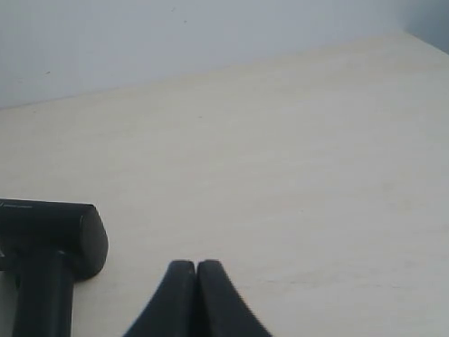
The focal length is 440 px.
Along the tool axis, the black barcode scanner sits beyond the tool tip by 195 millimetres.
The side of the gripper that the black barcode scanner is on is the left.
